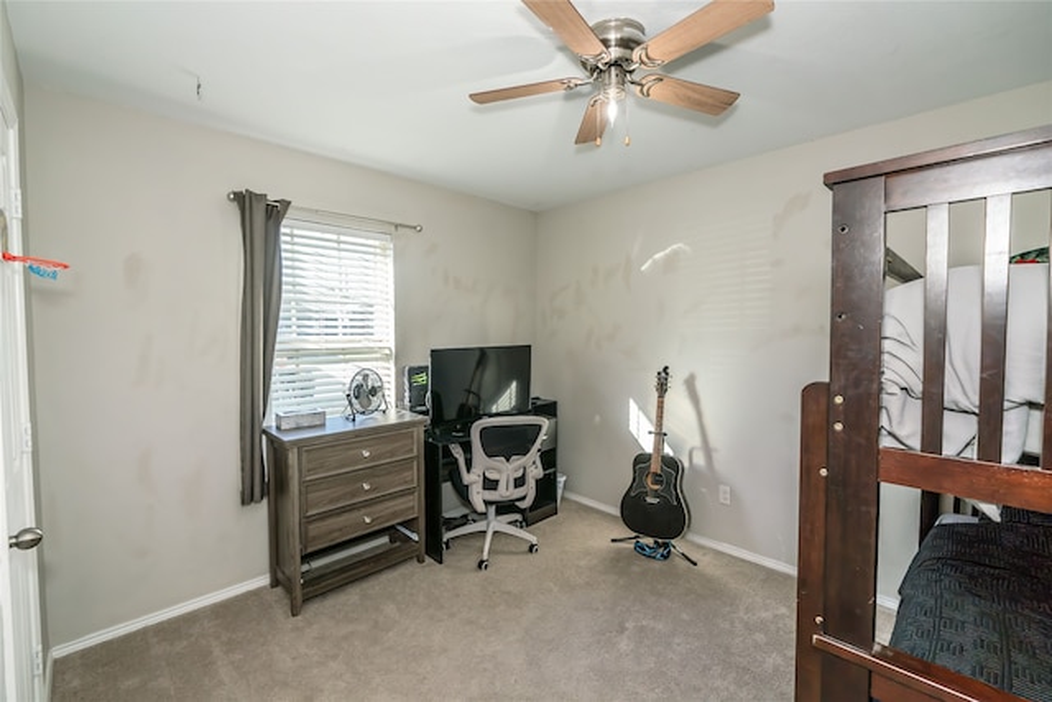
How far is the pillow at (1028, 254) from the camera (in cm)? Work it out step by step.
Opposite edges: (1010, 257), (1049, 256)
Physical size ≈ 12.7 cm
Size in the image = √((1049 - 1010)² + (257 - 256)²) = 39 px
Focal length ≈ 460 px
Distance = focal length × physical size / size in the image = 460 × 12.7 / 39 = 149.8 cm
